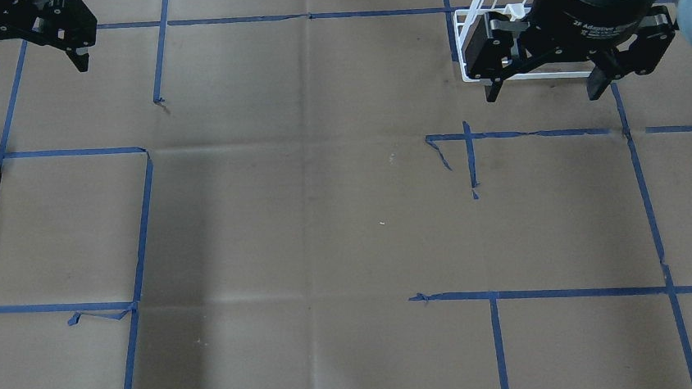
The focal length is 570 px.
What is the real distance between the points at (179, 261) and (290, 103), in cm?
29.8
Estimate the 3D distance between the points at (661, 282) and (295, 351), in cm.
50.1
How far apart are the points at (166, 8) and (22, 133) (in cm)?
31.9
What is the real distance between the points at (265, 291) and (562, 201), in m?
0.45
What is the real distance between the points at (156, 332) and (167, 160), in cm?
25.7
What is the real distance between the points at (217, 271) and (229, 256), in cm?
2.7
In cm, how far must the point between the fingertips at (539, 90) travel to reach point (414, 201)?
32.9
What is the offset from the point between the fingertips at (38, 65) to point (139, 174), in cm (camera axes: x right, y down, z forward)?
1.7, 12.1, 30.8
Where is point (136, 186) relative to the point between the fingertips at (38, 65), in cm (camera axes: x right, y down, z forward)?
1.3, 13.8, 30.4
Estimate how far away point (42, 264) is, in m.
0.83
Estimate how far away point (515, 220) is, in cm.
82.1
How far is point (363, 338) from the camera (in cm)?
76.4
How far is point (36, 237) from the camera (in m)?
0.85
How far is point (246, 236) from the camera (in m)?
0.83
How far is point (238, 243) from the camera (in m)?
0.83
